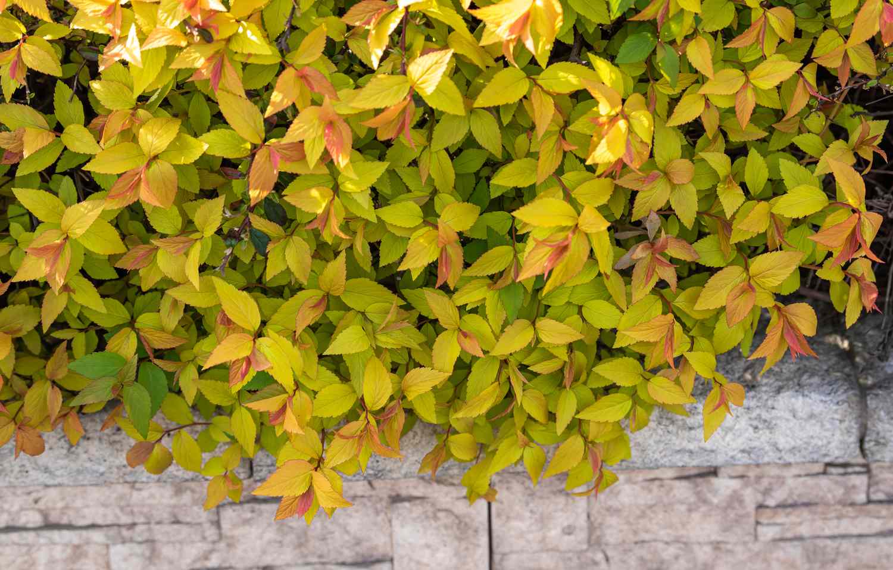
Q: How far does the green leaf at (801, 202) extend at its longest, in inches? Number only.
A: 1.2
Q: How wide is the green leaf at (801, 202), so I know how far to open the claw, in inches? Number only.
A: 0.7
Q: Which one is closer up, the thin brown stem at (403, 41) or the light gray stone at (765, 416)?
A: thin brown stem
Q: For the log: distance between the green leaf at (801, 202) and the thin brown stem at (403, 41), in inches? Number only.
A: 9.2
